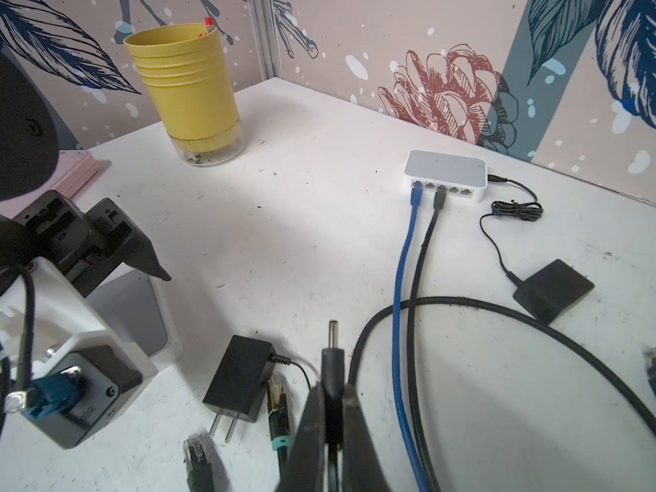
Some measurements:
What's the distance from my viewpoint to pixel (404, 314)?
25.6cm

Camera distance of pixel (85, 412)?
13.7cm

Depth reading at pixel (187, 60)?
34.1cm

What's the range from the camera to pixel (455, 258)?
29.5cm

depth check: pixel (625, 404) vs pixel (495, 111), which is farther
pixel (495, 111)

